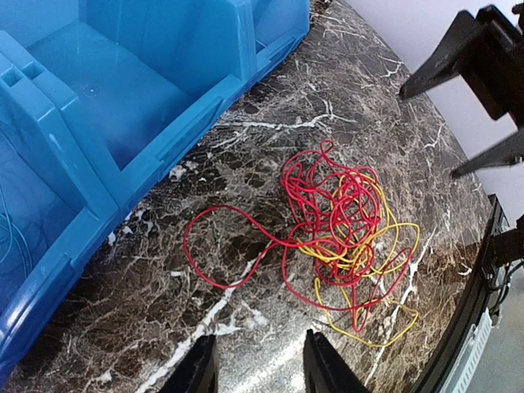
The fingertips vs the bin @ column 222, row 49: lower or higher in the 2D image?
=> Lower.
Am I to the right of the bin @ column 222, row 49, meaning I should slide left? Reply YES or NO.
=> YES.
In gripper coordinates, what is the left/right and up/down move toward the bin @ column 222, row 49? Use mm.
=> Left 29mm, up 113mm.
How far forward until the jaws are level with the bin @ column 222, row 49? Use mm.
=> 168mm.
